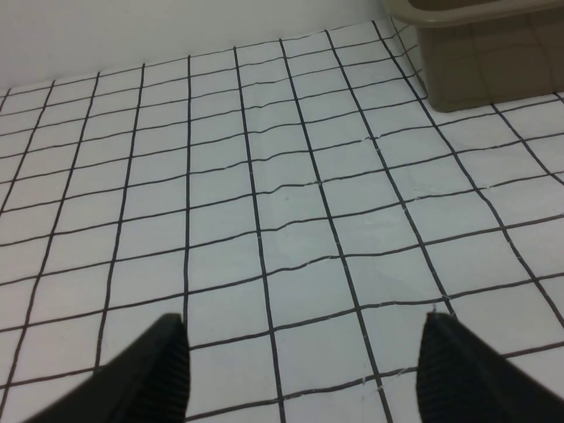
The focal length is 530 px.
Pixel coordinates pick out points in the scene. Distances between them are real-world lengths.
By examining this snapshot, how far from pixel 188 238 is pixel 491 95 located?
0.252 meters

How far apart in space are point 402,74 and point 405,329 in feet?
0.905

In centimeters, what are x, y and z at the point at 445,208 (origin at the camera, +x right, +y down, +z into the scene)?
(10.4, -0.2, 33.7)

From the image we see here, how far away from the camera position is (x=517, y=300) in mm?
276

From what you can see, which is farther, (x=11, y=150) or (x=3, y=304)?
(x=11, y=150)

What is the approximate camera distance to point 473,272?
294 mm

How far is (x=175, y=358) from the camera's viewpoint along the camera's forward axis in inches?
4.17

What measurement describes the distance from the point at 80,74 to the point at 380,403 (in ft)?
1.585

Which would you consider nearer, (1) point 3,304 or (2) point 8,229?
(1) point 3,304

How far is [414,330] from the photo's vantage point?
27.3cm

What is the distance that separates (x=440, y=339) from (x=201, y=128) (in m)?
0.382

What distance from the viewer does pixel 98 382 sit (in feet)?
0.283

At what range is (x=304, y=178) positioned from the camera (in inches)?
15.09

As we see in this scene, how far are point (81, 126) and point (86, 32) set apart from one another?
0.394 feet

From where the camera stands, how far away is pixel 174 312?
0.309 metres

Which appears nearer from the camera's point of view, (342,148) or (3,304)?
(3,304)

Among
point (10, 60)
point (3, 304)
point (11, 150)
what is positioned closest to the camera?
point (3, 304)

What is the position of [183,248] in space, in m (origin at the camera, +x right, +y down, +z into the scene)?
(-0.064, 0.024, 0.348)

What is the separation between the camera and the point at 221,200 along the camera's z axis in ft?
1.247

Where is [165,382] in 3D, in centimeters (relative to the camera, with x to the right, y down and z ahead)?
(-2.2, 3.2, 9.9)

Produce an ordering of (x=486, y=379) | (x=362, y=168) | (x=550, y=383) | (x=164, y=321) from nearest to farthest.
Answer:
(x=486, y=379), (x=164, y=321), (x=550, y=383), (x=362, y=168)

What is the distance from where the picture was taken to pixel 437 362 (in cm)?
10.3

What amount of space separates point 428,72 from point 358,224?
13.4 centimetres
